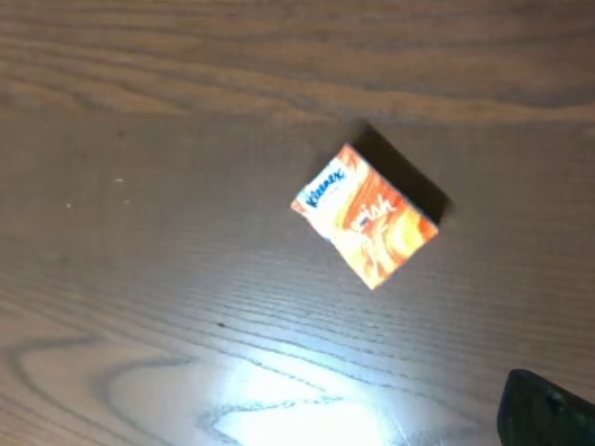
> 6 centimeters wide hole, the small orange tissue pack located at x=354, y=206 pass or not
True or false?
true
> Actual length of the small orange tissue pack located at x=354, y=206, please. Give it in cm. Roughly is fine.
7 centimeters, roughly.
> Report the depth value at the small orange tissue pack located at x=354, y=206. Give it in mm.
Estimated at 295 millimeters.
